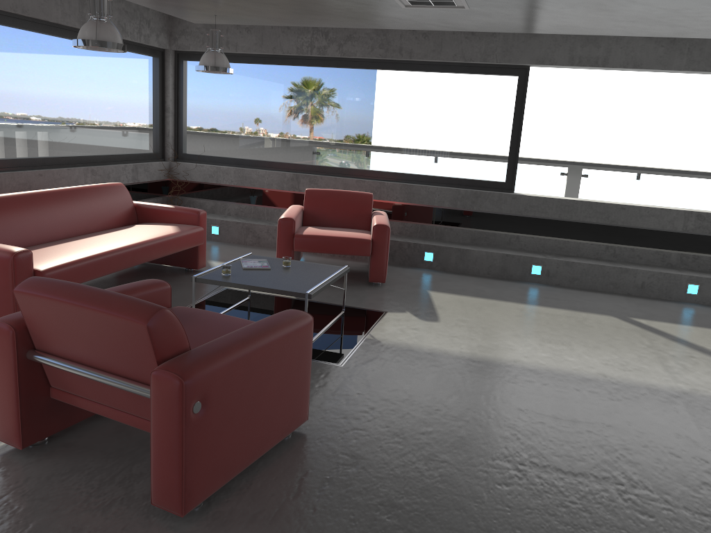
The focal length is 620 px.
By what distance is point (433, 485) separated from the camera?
116 inches

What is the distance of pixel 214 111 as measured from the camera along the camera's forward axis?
8489mm

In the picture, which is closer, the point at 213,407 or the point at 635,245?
the point at 213,407

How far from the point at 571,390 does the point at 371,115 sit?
4.82 metres

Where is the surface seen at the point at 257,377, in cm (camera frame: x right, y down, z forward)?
(-45, 51, 283)

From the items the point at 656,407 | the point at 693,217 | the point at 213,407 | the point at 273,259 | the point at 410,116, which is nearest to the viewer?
the point at 213,407

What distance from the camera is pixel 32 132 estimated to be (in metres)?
6.40

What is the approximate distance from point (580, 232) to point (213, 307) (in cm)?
441

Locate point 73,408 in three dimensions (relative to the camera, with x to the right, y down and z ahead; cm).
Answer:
(-145, 73, 316)

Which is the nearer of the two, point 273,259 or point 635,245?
point 273,259

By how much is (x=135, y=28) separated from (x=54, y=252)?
3921 millimetres

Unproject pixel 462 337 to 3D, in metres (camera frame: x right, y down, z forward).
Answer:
(0.88, 0.59, 5.09)

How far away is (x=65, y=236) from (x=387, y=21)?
11.9 ft

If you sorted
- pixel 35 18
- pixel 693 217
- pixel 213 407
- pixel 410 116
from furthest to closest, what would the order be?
pixel 410 116 → pixel 693 217 → pixel 35 18 → pixel 213 407

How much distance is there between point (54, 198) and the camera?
18.1ft

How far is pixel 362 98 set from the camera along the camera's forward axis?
25.9 ft

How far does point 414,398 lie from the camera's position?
12.7 ft

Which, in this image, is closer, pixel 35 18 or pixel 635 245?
pixel 35 18

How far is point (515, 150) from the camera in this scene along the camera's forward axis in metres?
7.45

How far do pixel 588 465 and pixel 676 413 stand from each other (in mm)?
1093

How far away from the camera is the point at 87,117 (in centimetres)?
714

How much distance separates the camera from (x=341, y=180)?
315 inches

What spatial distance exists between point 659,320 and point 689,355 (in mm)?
985
